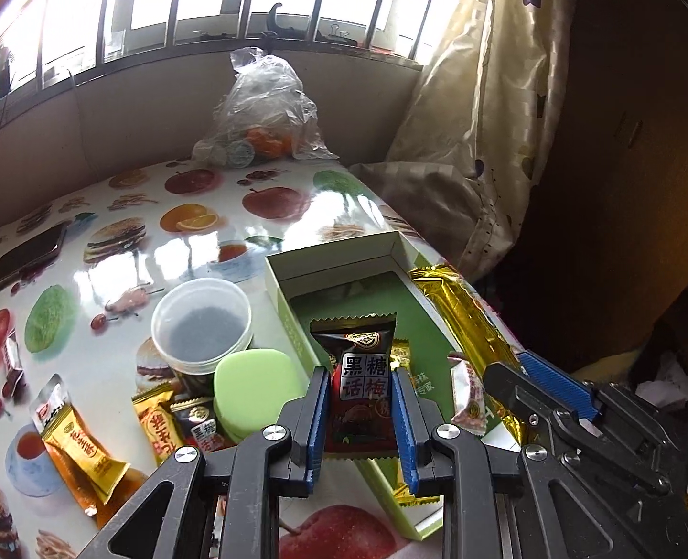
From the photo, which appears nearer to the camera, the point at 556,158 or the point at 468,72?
the point at 468,72

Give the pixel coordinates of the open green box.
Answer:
[283, 287]

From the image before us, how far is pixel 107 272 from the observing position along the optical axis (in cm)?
24.8

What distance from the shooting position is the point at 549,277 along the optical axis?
73.3 centimetres

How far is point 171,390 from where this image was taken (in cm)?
17.2

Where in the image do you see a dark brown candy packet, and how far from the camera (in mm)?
(360, 378), 110 mm

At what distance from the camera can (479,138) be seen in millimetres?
517

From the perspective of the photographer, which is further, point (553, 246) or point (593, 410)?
point (553, 246)

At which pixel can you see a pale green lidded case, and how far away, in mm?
(257,392), 139 mm

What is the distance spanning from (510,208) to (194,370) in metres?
0.661

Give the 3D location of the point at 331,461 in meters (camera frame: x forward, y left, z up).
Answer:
(0.173, 0.010, -0.124)

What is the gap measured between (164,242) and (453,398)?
0.339m

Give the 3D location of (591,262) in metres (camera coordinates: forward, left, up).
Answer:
(0.607, -0.690, 0.066)

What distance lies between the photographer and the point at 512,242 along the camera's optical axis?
23.23 inches

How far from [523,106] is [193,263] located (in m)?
0.668

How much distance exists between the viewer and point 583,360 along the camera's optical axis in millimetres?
656

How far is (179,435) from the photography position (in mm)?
149

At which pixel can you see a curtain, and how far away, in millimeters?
(493, 115), 498 millimeters

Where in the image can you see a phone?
(27, 258)

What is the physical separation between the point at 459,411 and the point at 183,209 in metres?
0.387

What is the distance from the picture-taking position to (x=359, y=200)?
40.9 cm

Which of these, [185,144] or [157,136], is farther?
[185,144]

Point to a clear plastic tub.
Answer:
(202, 325)
